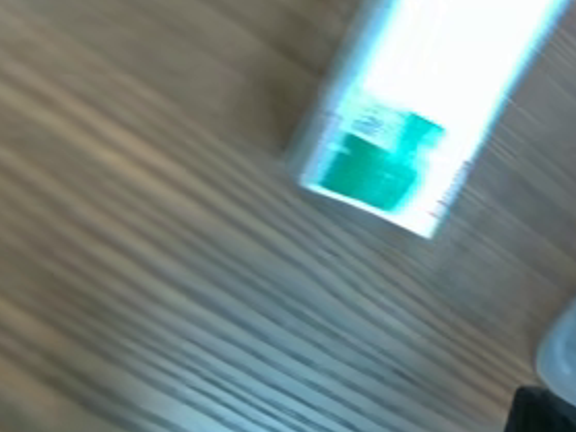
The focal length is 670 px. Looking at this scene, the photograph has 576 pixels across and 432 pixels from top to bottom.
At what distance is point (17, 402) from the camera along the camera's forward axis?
9.58 inches

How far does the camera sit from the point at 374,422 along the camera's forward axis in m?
0.30

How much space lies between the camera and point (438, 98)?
0.22 metres

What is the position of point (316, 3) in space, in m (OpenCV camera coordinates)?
(0.009, -0.070, 0.223)

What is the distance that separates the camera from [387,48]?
21.2 cm

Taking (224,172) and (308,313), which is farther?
(308,313)

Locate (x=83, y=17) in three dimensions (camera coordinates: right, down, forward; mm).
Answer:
(-64, -62, 201)

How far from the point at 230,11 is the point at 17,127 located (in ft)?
0.26

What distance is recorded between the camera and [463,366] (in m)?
0.30

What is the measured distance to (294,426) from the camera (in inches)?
11.27

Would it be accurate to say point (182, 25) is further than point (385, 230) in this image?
No

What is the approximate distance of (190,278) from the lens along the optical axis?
24.6cm

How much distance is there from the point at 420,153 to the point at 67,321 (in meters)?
0.14

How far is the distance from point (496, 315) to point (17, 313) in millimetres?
193

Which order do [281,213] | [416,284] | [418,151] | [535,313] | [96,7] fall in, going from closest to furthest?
[96,7] < [418,151] < [281,213] < [416,284] < [535,313]

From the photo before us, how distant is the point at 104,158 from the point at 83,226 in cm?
2.6

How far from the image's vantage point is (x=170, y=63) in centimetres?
21.5

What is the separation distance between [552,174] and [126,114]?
167 mm

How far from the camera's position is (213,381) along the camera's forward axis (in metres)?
0.27

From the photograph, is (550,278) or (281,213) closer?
(281,213)

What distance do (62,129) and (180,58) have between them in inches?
1.77

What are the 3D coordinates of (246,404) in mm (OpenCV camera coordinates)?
(-17, 76, 274)

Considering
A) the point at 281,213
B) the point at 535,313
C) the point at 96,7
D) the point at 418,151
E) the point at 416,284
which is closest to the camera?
the point at 96,7
